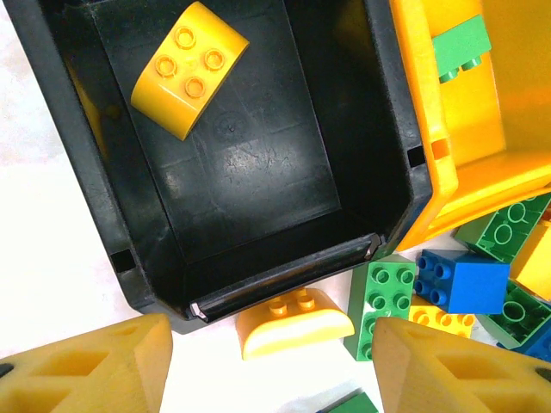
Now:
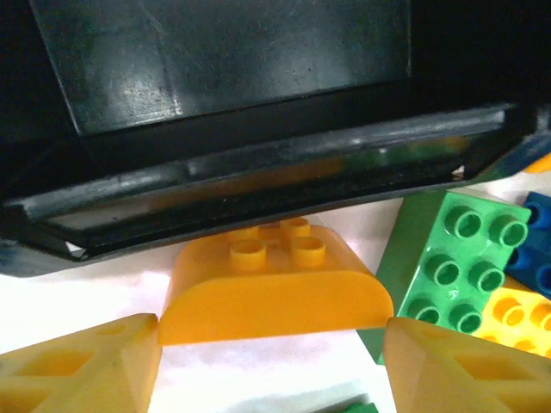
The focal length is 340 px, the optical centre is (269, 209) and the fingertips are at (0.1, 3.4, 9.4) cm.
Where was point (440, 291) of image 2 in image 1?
[379, 312]
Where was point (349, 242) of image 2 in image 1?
[328, 292]
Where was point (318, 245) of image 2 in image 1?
[310, 299]
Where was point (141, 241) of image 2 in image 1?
[231, 310]
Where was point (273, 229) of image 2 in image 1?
[287, 294]
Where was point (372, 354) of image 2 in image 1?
[352, 355]
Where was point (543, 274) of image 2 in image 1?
[433, 294]
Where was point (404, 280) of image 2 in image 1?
[360, 310]
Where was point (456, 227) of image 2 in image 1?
[377, 279]
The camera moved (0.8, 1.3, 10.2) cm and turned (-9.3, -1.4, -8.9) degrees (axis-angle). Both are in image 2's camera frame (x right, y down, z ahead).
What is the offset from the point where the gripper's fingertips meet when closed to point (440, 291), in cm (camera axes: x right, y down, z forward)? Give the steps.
Same point in image 1: (379, 312)
Lens distortion: small
Without the rotation = (379, 312) rotated by (9.3, 1.4, 8.9) degrees = (371, 271)
Shift in x = 371 - 440 = -69 px
Pixels from centre = 371 - 269 = 102 px
Depth = (focal length * move right - pixels from centre * move ahead) / shift = (340 * 0.8 - 102 * 10.2) / (-69) = (272 - 1040.4) / (-69) = -768.4 / (-69) = 11.1 cm
Right of the camera = (x - centre x) * depth / focal length = (440 - 269) * 11.1 / 340 = 5.6 cm
Down from the camera = (y - centre y) * depth / focal length = (291 - 209) * 11.1 / 340 = 2.7 cm
Offset = (right, down, depth) - fingertips = (5.6, 2.7, 11.1) - (0.1, 3.4, 9.4) = (5.5, -0.7, 1.7) cm
Between the fingers? no
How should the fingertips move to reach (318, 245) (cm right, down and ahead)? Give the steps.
Same point in image 1: (310, 299)
Lens distortion: small, but the parallax is too slight for a reliable depth
Estimated depth ≈ 9.0 cm
Right of the camera = (x - centre x) * depth / focal length = (318 - 269) * 9.0 / 340 = 1.3 cm
Down from the camera = (y - centre y) * depth / focal length = (245 - 209) * 9.0 / 340 = 1.0 cm
Offset = (right, down, depth) - fingertips = (1.3, 1.0, 9.0) - (0.1, 3.4, 9.4) = (1.2, -2.4, -0.4) cm
Between the fingers? no
